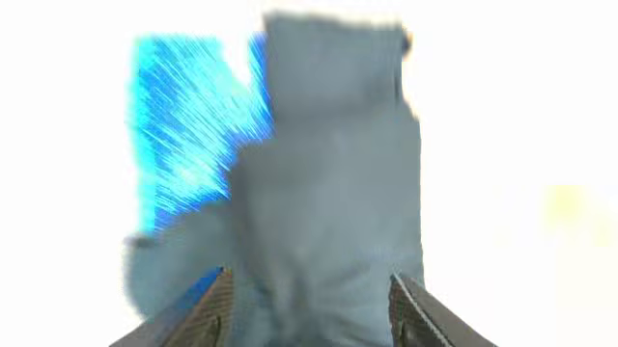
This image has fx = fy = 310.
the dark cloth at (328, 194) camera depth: 31.2 cm
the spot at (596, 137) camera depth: 38.0 cm
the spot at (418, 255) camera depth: 32.0 cm
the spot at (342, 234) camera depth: 30.5 cm
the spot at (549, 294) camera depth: 33.7 cm
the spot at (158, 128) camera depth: 29.8 cm
